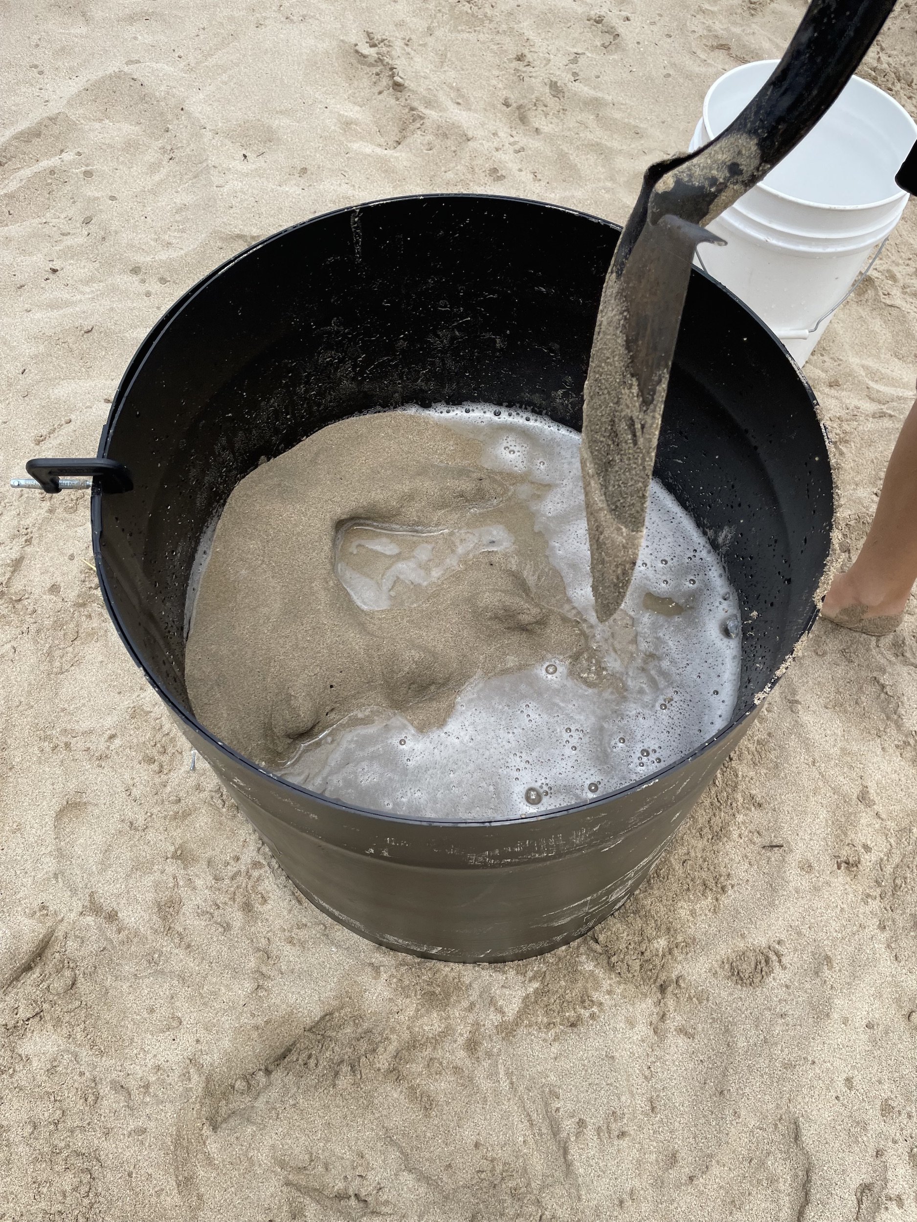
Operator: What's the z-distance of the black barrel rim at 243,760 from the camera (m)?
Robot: Around 0.741m
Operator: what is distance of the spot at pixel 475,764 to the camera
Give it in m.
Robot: Around 1.025m
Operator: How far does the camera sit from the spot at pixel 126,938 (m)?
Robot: Around 1.031m
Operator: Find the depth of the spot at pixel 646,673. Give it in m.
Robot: Around 1.094m
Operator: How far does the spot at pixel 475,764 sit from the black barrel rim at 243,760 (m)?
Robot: Around 0.325m
